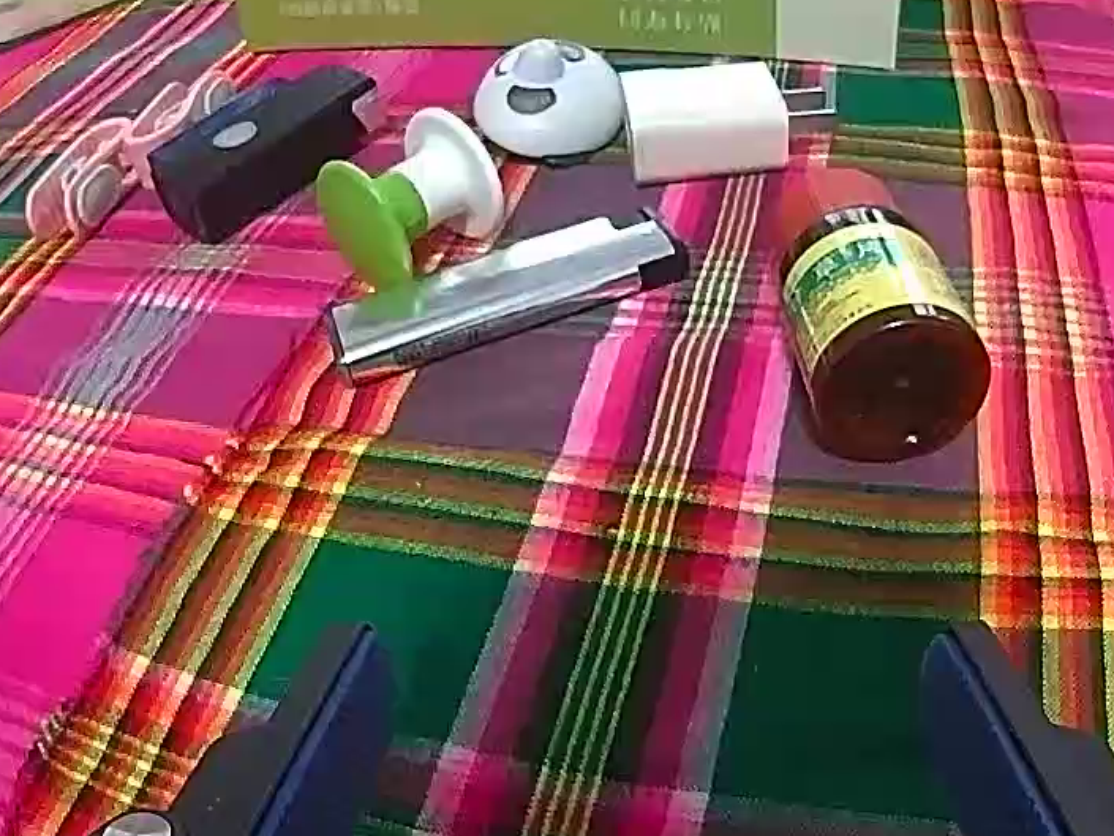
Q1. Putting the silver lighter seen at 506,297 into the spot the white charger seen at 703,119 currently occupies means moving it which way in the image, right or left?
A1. right

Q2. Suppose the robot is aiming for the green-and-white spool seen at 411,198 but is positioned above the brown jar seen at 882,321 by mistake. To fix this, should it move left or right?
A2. left

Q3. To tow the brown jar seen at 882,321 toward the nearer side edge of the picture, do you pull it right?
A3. yes

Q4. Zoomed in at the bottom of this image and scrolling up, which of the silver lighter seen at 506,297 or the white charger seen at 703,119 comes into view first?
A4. the silver lighter

